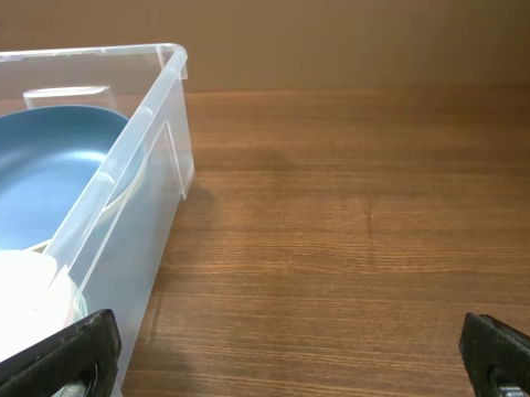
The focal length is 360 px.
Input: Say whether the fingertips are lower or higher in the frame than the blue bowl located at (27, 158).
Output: lower
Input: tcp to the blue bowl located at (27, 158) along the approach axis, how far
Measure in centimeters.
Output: 27.6 centimeters
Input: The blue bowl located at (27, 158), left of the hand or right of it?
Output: left
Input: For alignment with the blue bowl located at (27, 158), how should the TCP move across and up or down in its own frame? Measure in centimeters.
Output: left 28.3 centimeters, down 4.4 centimeters
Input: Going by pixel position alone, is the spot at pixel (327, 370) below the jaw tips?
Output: yes
